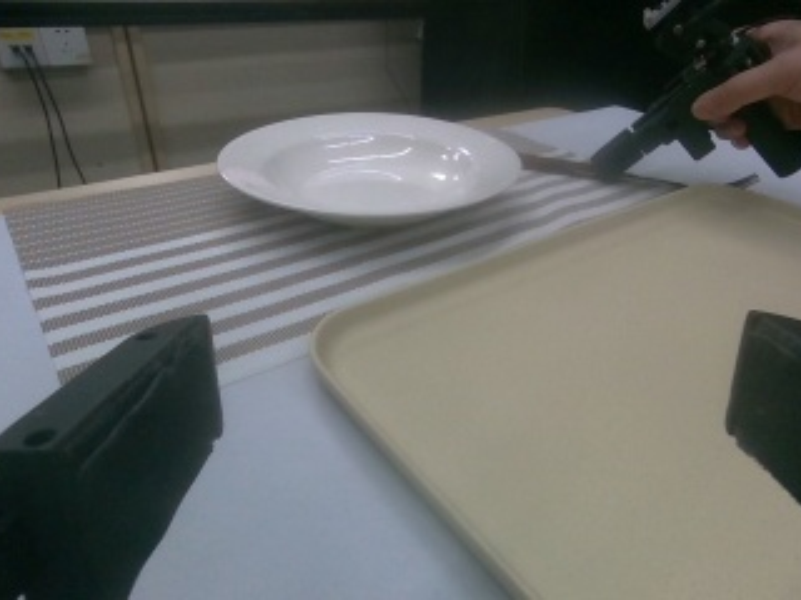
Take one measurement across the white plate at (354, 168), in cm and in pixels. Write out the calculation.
True size ≈ 20.4 cm
Opposite edges: (219, 168), (519, 168)
Size in pixels = 519 − 219 = 300 px
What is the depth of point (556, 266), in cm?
32.7
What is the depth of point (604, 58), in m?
1.061
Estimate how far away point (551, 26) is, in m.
1.177
